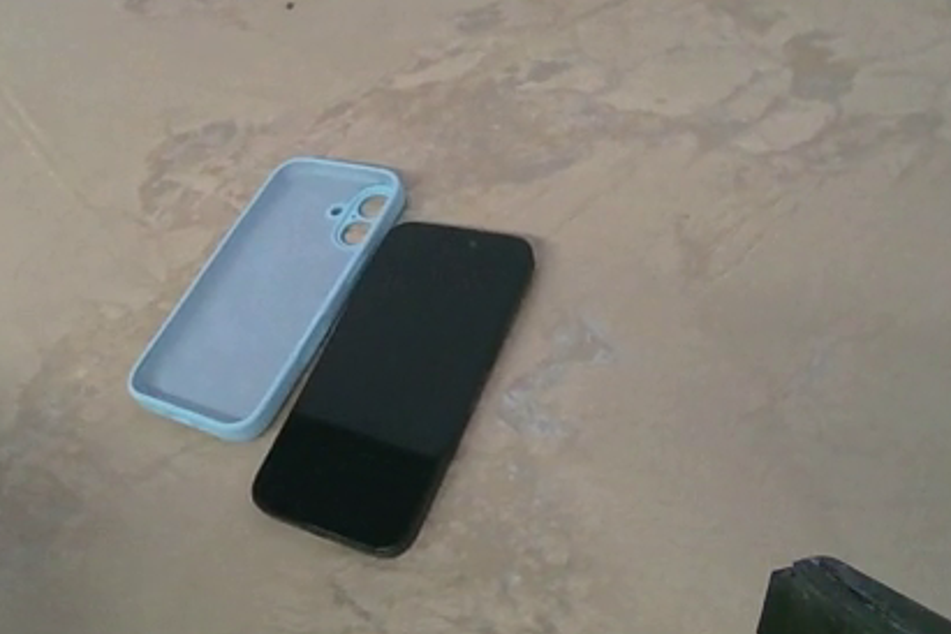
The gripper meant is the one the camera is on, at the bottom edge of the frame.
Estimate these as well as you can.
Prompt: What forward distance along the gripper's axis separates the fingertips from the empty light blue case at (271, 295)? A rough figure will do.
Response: 31 cm.

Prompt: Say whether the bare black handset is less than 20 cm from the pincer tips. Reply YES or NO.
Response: NO.

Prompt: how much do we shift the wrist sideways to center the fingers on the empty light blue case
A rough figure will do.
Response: Left: 4 cm.

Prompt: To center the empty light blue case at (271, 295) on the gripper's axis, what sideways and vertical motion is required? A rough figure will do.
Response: Left: 4 cm, then down: 11 cm.

